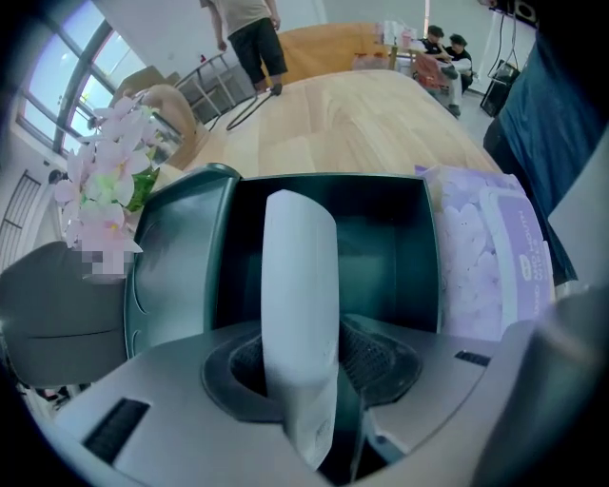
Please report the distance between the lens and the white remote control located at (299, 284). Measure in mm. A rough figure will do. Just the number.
65

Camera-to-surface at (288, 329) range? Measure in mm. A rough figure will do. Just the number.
60

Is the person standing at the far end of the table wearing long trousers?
No, that person is wearing dark shorts.

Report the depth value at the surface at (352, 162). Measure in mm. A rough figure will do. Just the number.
155

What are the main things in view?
Gripper, white object, dark green box, purple package, pink flowers, wooden table, chair, people

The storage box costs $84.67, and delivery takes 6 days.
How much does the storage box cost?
$84.67

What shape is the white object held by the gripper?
It is long and narrow with rounded edges.

